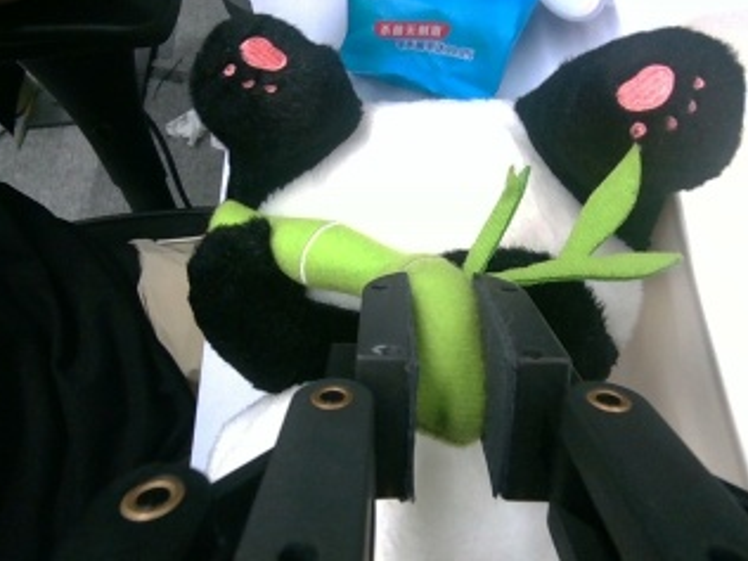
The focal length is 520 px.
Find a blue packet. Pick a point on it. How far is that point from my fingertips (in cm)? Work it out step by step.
Where the fingertips would meet: at (428, 307), depth ≈ 11.2 cm
Blue packet: at (427, 41), depth ≈ 32.7 cm
Forward = object depth - fingertip depth = 32.7 - 11.2 = 21.5 cm
Right of the fingertips ≈ 1.6 cm
Down from the fingertips ≈ -15.7 cm
Straight-line distance = √(forward² + right² + down²) = √(21.5² + 1.6² + (-15.7)²) = 26.7 cm
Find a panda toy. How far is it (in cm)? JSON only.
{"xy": [394, 169], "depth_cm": 15.5}
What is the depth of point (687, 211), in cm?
16.5
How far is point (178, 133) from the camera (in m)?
1.217
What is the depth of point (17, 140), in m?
1.270
